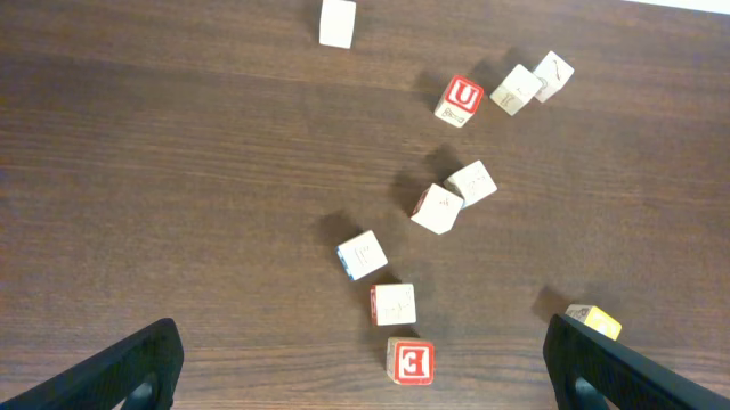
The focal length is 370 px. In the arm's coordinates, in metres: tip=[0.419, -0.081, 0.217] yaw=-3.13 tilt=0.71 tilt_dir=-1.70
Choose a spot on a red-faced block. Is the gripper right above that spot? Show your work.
Red-faced block: pixel (412, 363)
Going straight down, the gripper lands at: (329, 310)
Offset right in the image ~ 0.064 m
Offset up in the image ~ -0.038 m
Image right, in the arm's axes = (cos(yaw), sin(yaw)) = (cos(-3.13), sin(-3.13)) = (-1.000, -0.012)
Image up, in the arm's axes = (-sin(yaw), cos(yaw)) = (0.012, -1.000)
Move = offset right * image right + offset up * image up = 0.064 * (-1.000, -0.012) + (-0.038) * (0.012, -1.000) = (-0.064, 0.037) m
New position = tip + move = (0.419, -0.081) + (-0.064, 0.037) = (0.355, -0.044) m
Length of the move = sqrt((-0.064)**2 + 0.037**2) = 0.074 m
Lined up (within 0.02 m)? 0.074 >= 0.02, so no
